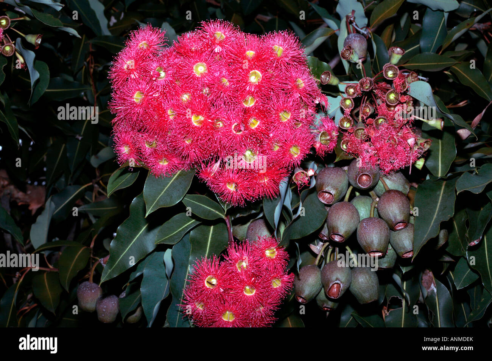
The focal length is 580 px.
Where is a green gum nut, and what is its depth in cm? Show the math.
Position in the image: (342, 221)
Edge pixels: (335, 241), (347, 202)
Size in pixels = √((347 - 335)² + (241 - 202)²) = 41 px
Real size ≈ 2.9 cm
Distance = focal length × real size / size in pixels = 580 × 2.9 / 41 = 41.0 cm
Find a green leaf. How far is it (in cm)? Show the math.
Position in the image: (179, 283)
Edge pixels: (175, 326), (186, 235)
Size in pixels = √((186 - 175)² + (326 - 235)²) = 92 px
Real size ≈ 6.9 cm
Distance = focal length × real size / size in pixels = 580 × 6.9 / 92 = 43.5 cm
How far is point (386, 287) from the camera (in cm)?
46.8
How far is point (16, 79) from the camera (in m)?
0.57
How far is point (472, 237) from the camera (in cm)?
43.6
